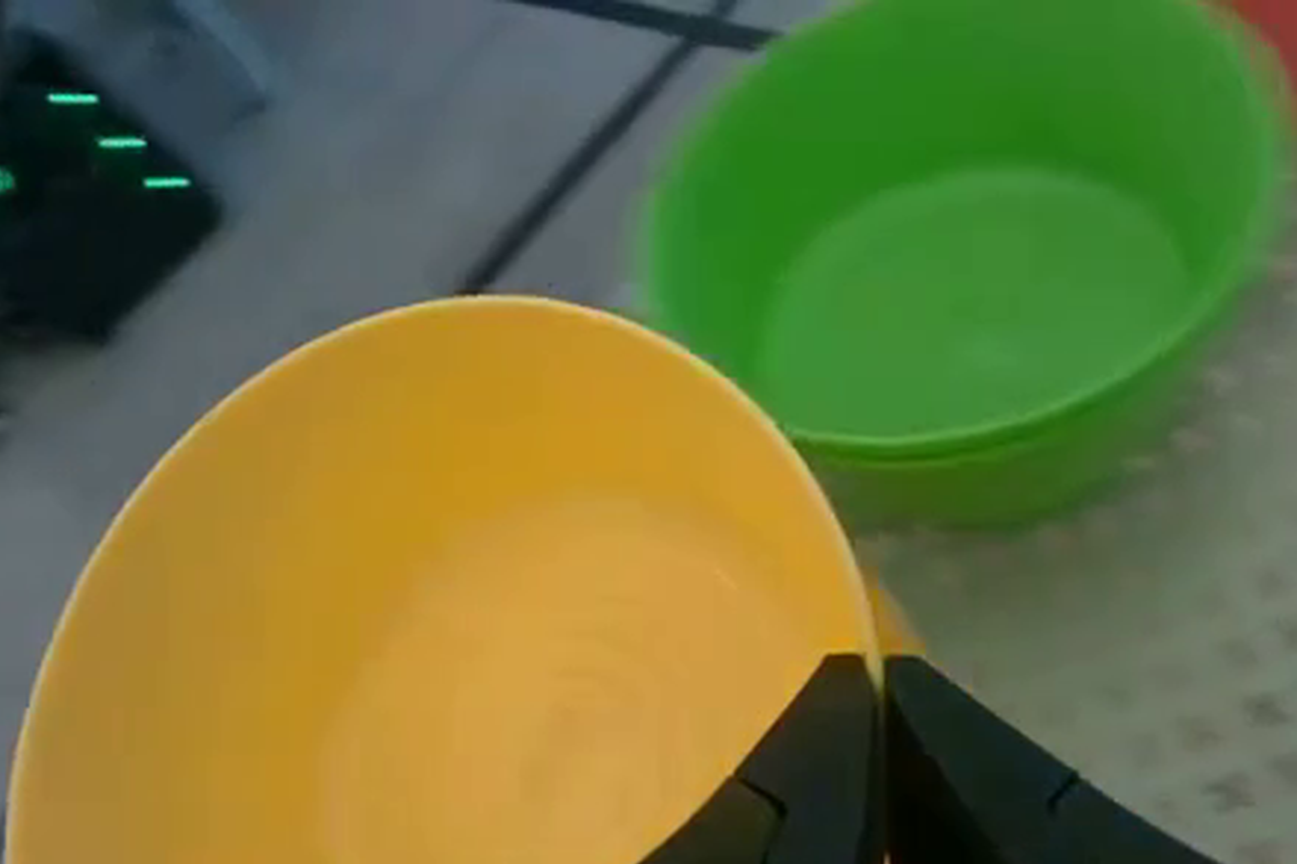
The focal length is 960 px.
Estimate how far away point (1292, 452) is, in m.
0.33
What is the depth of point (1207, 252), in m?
0.18
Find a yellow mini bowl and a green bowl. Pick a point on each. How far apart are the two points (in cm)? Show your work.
Yellow mini bowl: pixel (473, 585), depth ~ 15.3 cm
Green bowl: pixel (965, 207), depth ~ 21.6 cm
Gap in the image plane ~ 12.3 cm
Depth gap = 21.6 - 15.3 = 6.3 cm
Distance = sqrt(gap in the image plane**2 + depth gap**2) = sqrt(12.3**2 + 6.3**2) = 13.8 cm
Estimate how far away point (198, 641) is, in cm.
13.5
